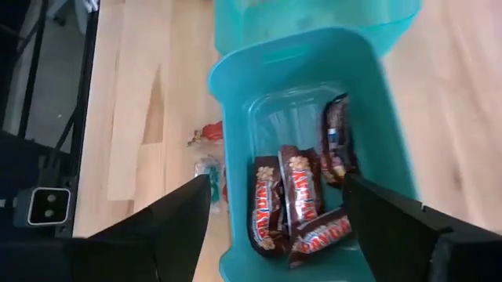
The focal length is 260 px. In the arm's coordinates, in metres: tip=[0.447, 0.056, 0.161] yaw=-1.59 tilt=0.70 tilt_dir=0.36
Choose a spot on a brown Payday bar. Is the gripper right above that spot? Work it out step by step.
Brown Payday bar: at (326, 229)
Where the gripper would land: (311, 201)
Offset right in the image ~ 0.011 m
Offset up in the image ~ -0.024 m
Image right, in the arm's axes = (cos(yaw), sin(yaw)) = (cos(-1.59), sin(-1.59)) = (-0.019, -1.000)
Image up, in the arm's axes = (-sin(yaw), cos(yaw)) = (1.000, -0.019)
Move = offset right * image right + offset up * image up = 0.011 * (-0.019, -1.000) + (-0.024) * (1.000, -0.019) = (-0.024, -0.011) m
New position = tip + move = (0.447, 0.056) + (-0.024, -0.011) = (0.423, 0.045) m
Length of the move = sqrt((-0.024)**2 + (-0.011)**2) = 0.026 m
Lined up (within 0.02 m)? 0.026 >= 0.02, so no
